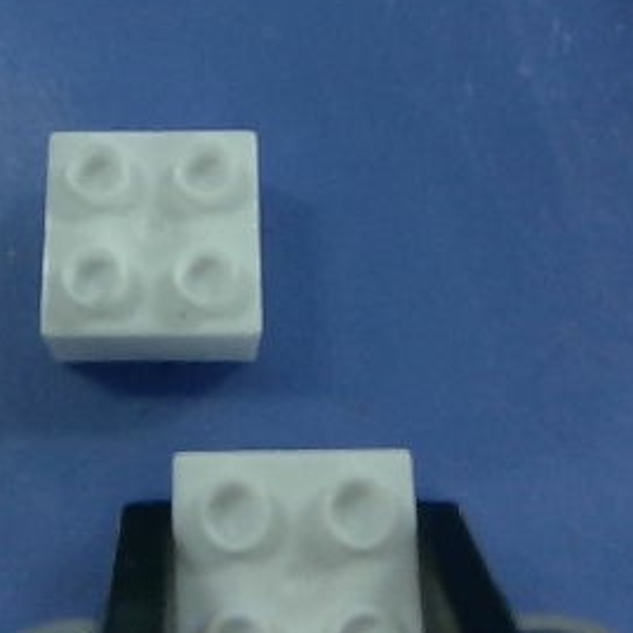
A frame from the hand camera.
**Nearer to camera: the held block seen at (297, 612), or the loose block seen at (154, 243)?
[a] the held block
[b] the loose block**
[a]

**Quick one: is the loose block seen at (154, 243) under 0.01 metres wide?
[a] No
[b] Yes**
[a]

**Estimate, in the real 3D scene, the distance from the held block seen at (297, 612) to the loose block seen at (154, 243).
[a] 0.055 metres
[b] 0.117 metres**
[a]

